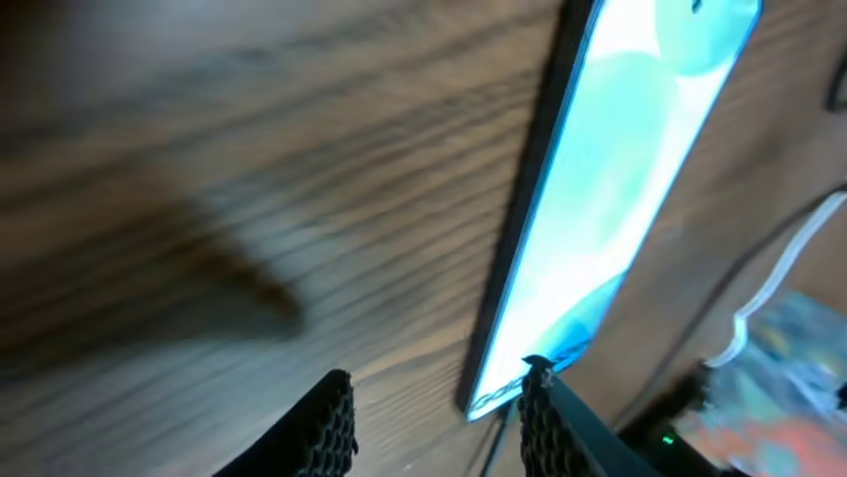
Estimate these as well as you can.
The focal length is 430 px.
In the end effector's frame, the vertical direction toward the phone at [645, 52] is up.
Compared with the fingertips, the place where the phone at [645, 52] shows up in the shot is higher.
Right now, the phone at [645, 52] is 10 centimeters from the gripper tips.
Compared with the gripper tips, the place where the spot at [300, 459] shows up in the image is lower.
